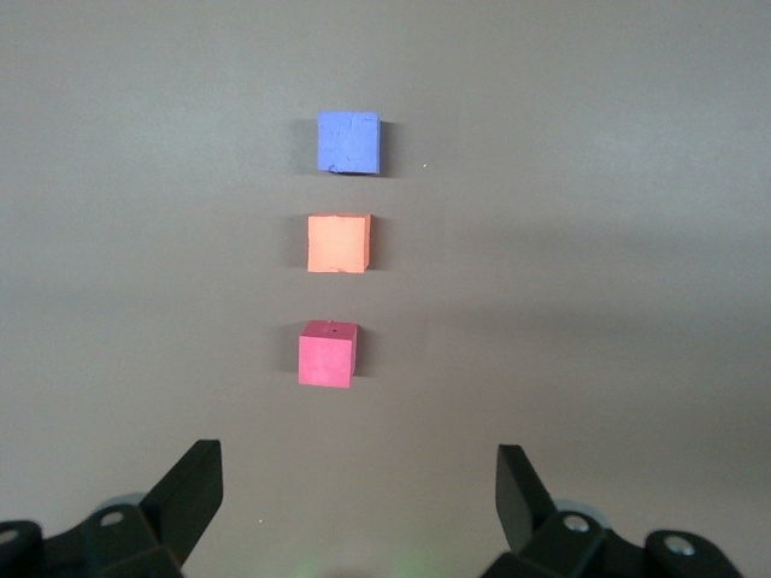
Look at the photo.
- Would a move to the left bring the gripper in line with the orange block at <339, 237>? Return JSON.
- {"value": true}
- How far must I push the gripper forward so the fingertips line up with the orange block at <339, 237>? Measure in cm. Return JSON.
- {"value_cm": 34.5}
